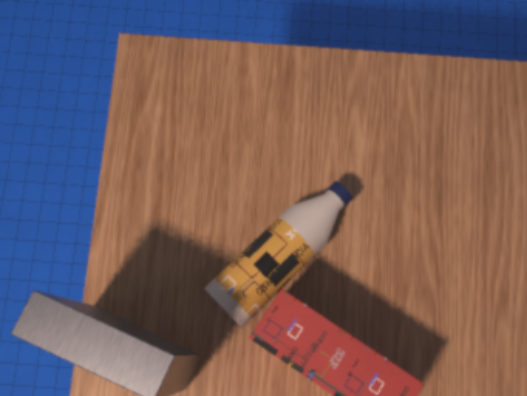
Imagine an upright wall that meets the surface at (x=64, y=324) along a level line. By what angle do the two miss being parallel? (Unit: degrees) Roughly 90°.
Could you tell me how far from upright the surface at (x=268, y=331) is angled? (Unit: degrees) Roughly 90°.
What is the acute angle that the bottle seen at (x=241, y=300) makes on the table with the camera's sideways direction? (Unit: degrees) Roughly 44°.
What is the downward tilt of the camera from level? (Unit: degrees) Roughly 77°.
